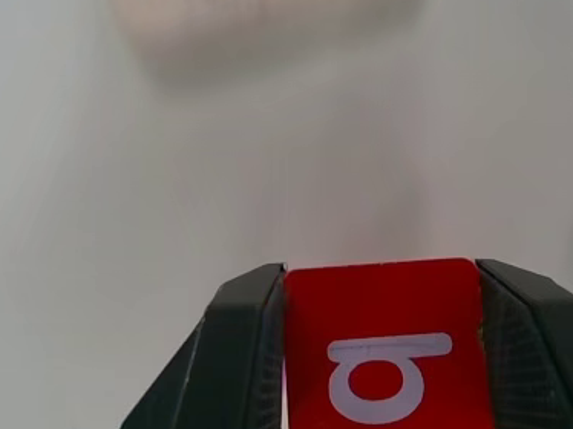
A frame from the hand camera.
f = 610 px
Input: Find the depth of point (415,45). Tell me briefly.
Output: Roughly 133 millimetres.
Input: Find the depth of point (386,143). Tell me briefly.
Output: Roughly 131 millimetres.
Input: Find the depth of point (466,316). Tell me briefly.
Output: Roughly 94 millimetres.
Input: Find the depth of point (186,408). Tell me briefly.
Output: Roughly 65 millimetres.
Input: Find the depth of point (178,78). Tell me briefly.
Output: Roughly 137 millimetres.
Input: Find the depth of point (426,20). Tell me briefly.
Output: Roughly 133 millimetres.
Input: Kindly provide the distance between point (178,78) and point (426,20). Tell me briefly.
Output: 56 millimetres
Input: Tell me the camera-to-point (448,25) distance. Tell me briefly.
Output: Point (448,25) sits about 133 millimetres away.
